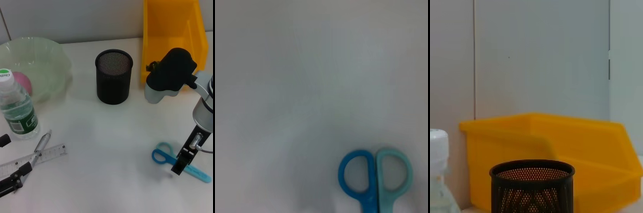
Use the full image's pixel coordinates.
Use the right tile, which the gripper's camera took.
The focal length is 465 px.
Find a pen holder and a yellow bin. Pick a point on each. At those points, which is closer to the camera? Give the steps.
Pen holder: pixel (532, 207), depth ≈ 42.0 cm
Yellow bin: pixel (566, 150), depth ≈ 68.3 cm
Comparison: 42.0 < 68.3
Answer: pen holder
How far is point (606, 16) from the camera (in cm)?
99.7
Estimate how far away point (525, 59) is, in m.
0.772
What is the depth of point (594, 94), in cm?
96.4
